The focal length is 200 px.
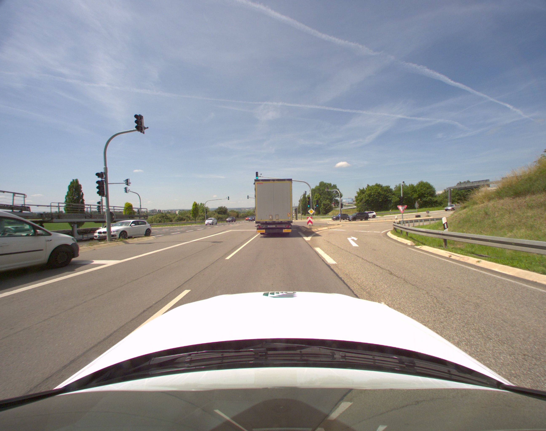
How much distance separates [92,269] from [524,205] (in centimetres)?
1756

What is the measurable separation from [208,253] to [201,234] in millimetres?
9740

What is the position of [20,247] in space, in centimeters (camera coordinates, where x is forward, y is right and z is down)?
(521, -655, 85)

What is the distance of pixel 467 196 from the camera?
15.0 metres

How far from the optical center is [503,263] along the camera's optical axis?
18.1 ft

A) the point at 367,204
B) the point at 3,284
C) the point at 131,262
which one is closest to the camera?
the point at 3,284

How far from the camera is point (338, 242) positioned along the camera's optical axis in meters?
11.0

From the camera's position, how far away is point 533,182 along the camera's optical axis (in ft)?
33.1

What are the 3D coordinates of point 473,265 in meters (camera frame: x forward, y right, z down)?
(5.96, 5.73, 1.46)

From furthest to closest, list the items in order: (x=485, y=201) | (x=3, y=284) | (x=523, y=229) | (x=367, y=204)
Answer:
(x=367, y=204), (x=485, y=201), (x=523, y=229), (x=3, y=284)

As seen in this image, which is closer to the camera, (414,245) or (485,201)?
(414,245)

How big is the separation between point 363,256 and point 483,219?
8764 millimetres

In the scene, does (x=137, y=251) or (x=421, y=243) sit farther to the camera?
(x=421, y=243)

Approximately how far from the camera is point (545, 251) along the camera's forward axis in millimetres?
4772

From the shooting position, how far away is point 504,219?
9627 millimetres

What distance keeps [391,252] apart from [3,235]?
453 inches

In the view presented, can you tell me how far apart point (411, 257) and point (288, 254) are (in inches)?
172

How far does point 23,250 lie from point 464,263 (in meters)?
12.3

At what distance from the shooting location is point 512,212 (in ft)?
32.3

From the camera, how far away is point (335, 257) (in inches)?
282

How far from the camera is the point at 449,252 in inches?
298

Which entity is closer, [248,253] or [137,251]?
[248,253]

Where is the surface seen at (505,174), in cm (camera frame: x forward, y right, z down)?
(1196, 1337, -227)
